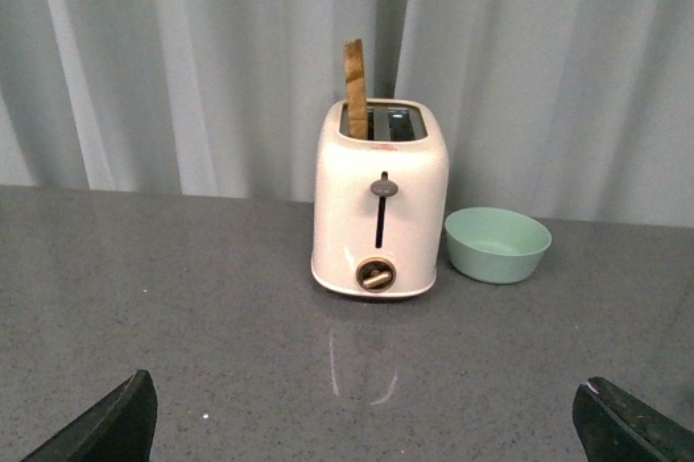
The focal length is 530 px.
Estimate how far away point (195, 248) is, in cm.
66.1
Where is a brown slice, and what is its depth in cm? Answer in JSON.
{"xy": [354, 49], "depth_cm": 51.7}
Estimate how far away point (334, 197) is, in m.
0.500
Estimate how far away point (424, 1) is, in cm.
60.7
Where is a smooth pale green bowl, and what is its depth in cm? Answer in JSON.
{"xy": [496, 258], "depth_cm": 57.0}
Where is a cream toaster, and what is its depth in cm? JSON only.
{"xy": [380, 192], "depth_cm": 46.5}
